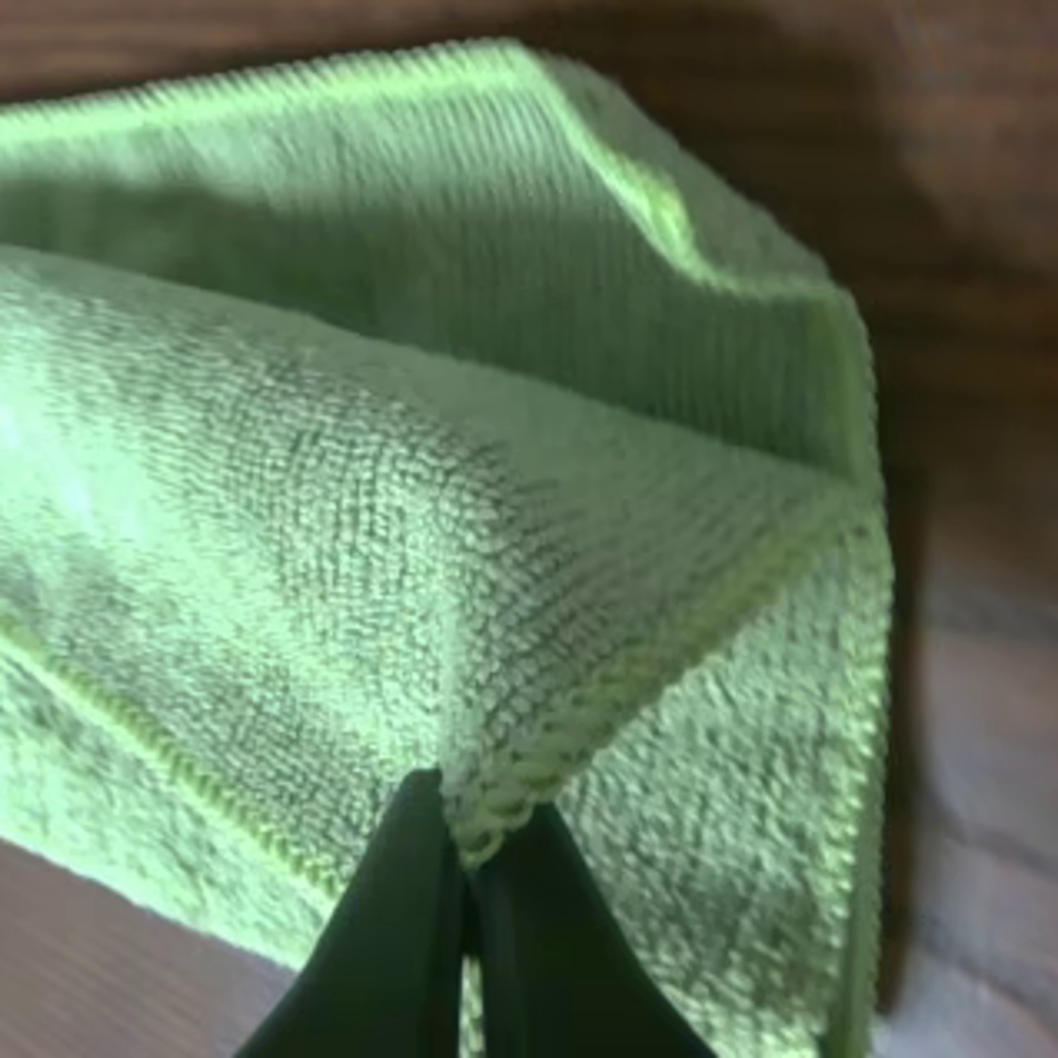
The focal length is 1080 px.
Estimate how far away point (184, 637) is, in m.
0.16
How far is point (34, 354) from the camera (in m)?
0.16
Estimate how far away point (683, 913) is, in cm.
12.9
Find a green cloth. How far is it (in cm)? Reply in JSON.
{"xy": [194, 447], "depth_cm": 14.1}
